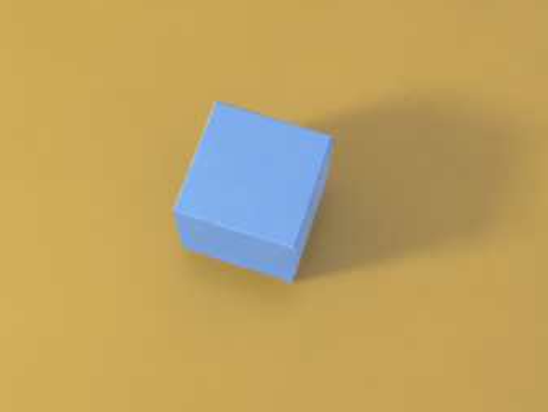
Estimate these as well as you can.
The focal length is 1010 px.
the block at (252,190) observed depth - 26.7 cm
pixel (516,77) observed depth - 31.5 cm
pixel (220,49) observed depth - 31.8 cm
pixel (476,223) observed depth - 30.0 cm
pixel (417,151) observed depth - 30.7 cm
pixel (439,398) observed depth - 28.3 cm
